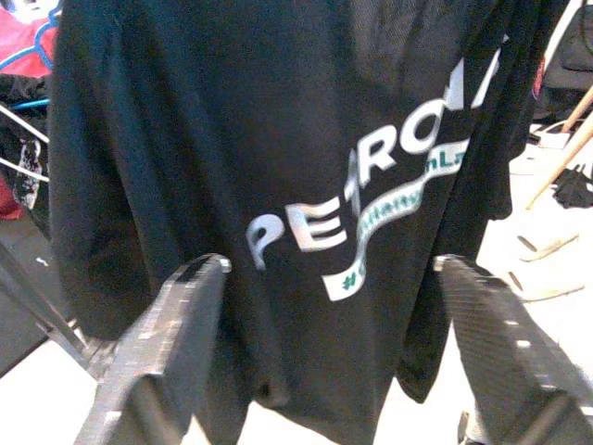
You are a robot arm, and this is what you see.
The point at (165, 338) is how far from the point at (381, 216)? Measure in inches.
Answer: 11.5 in
Can you tell how far the point at (391, 101) is from the camera? Measure in inches.
Answer: 10.3 in
What is the distance between the camera and the point at (542, 372)? Measure in inches.
Answer: 2.7 in
Next, the distance between the point at (150, 410) and the point at (542, 372). Measure in inches.
Answer: 2.9 in
checking depth order, the point at (150, 410) or the point at (381, 216) nearer the camera?
Answer: The point at (150, 410)
Distance of the point at (425, 127) from the lens? Measure in inches.
Answer: 11.8 in
what depth is the point at (165, 338) at
Measure in inches.
Answer: 2.9 in
